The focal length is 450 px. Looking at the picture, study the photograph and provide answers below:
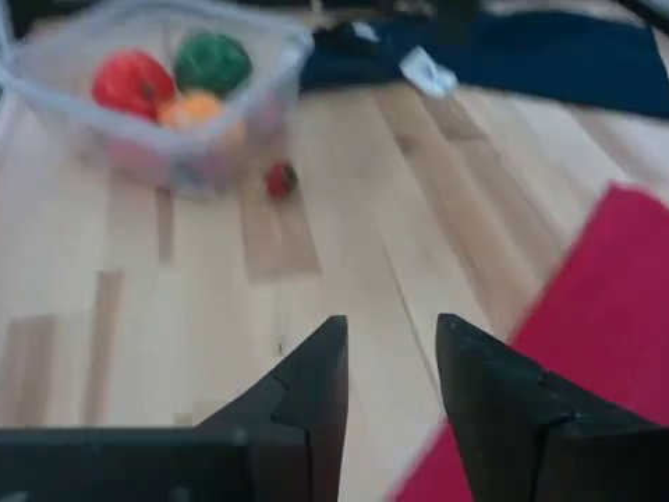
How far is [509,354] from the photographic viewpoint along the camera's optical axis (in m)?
0.080

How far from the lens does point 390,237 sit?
0.304m

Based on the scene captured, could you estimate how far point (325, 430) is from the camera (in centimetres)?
6.9

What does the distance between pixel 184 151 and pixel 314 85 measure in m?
0.193

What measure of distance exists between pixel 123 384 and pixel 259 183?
0.541ft

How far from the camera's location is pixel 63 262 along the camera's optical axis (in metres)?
0.282

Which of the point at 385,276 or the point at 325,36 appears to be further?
the point at 325,36

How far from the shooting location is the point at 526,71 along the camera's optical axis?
1.488 feet

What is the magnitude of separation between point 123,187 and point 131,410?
17.0 centimetres

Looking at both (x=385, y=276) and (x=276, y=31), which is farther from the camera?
(x=276, y=31)

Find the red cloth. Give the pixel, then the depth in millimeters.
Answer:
(606, 307), 263 millimeters

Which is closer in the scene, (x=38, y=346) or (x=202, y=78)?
(x=38, y=346)

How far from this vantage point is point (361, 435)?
21.6 cm

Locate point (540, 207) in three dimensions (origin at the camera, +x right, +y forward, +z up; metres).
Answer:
(0.150, 0.328, 0.032)

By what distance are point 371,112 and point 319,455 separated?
37.2 centimetres

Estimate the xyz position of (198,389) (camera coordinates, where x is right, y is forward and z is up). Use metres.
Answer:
(-0.068, 0.230, -0.070)

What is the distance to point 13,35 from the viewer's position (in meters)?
0.464

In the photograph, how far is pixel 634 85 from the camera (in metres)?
0.445
